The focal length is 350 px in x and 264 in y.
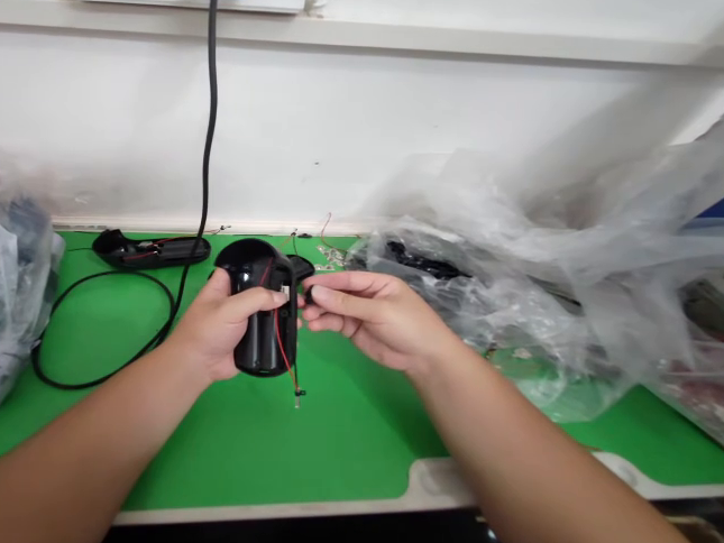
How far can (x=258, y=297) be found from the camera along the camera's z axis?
0.883 ft

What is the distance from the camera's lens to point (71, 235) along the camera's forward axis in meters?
0.41

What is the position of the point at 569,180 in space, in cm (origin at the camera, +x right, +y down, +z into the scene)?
(27.1, -16.8, 54.9)

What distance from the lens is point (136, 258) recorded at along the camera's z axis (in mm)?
390

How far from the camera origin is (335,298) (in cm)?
30.1

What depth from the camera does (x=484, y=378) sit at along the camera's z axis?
1.034 feet

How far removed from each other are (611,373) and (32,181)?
2.278 ft

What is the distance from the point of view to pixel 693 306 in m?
0.56

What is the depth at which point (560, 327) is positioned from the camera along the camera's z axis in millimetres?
400

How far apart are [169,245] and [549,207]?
1.761 feet

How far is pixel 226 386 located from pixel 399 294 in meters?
0.20

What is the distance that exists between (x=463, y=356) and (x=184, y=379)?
208mm

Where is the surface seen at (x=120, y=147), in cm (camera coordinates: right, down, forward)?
(-28.0, -18.9, 33.7)

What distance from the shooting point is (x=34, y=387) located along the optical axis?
29.1 centimetres

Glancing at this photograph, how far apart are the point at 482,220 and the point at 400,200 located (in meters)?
0.14

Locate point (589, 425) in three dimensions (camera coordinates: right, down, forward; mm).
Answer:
(188, 172, 420)

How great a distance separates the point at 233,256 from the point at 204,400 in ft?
0.59

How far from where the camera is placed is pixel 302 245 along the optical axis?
50.9cm
